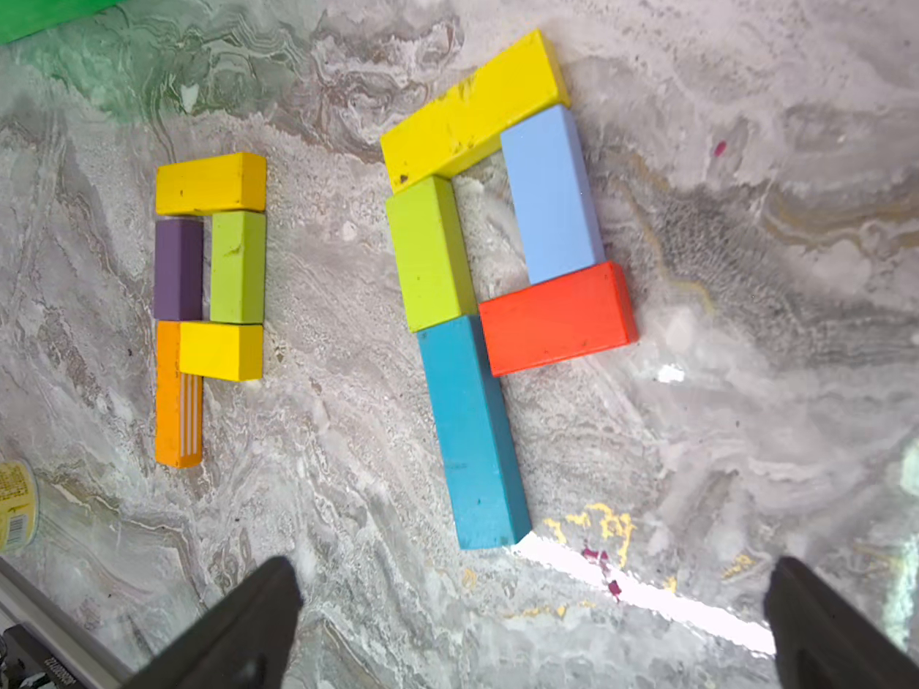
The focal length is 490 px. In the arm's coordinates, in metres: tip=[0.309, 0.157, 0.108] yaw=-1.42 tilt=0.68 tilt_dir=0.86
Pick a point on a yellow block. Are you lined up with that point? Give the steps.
Yellow block: pixel (473, 107)
Where the gripper would land if lowered straight down: (657, 460)
Offset right in the picture ≈ -0.073 m
Offset up in the picture ≈ 0.133 m
Picture right, in the arm's axes = (cos(yaw), sin(yaw)) = (cos(-1.42), sin(-1.42)) = (0.150, -0.989)
Picture up, in the arm's axes = (-sin(yaw), cos(yaw)) = (0.989, 0.150)
Move = offset right × picture right + offset up × picture up = -0.073 × (0.150, -0.989) + 0.133 × (0.989, 0.150) = (0.121, 0.092) m
Goal = tip + move = (0.309, 0.157) + (0.121, 0.092) = (0.430, 0.249) m
Length of the move = √(0.121² + 0.092²) = 0.152 m
Lined up (within 0.02 m)? 0.152 ≥ 0.02, so no
